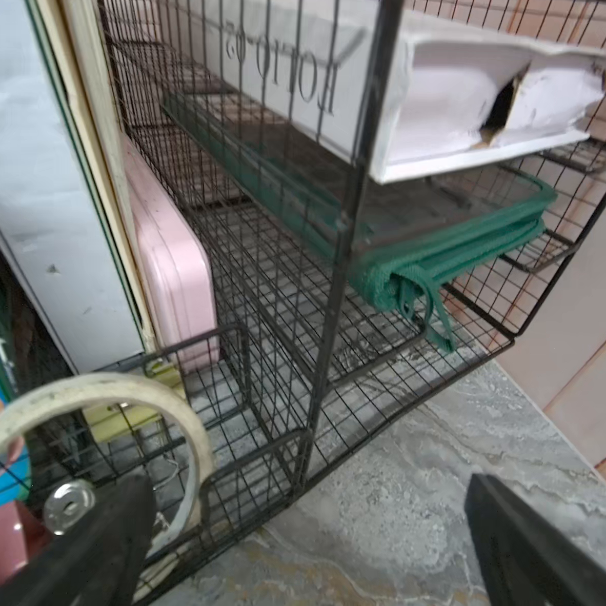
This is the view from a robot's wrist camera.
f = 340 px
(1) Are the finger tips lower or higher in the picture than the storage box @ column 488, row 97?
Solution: The finger tips are lower in the picture.
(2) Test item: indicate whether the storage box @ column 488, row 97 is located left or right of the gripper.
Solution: For the storage box @ column 488, row 97, it's right.
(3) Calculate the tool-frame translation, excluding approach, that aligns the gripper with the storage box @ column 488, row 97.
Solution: Go 73 mm right and 93 mm up.
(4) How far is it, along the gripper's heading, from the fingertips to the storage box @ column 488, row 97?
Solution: 104 mm forward.
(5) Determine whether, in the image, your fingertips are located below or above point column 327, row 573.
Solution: The fingertips appear above point column 327, row 573 in the image.
